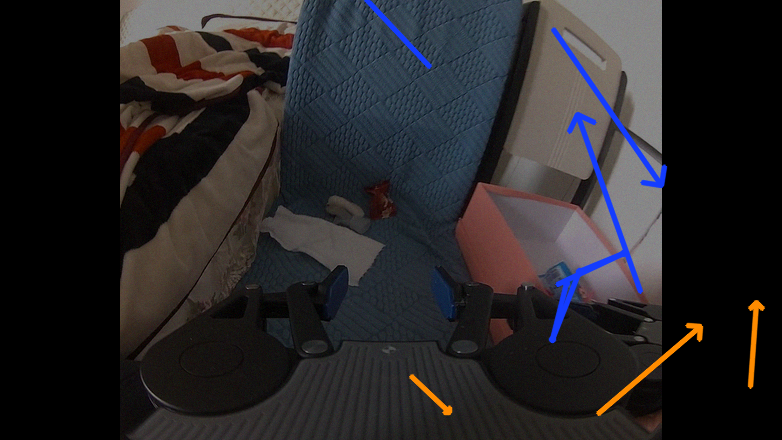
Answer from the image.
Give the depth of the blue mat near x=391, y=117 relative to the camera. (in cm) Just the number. 39.8
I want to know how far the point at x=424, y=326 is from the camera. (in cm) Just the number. 31.7
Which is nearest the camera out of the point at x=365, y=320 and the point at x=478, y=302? point at x=478, y=302
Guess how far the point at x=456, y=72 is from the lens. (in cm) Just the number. 35.9
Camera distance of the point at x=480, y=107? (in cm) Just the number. 38.3
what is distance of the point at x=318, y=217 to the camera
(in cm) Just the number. 44.2
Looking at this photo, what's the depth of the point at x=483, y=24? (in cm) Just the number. 31.1
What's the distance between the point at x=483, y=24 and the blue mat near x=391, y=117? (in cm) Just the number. 23.0
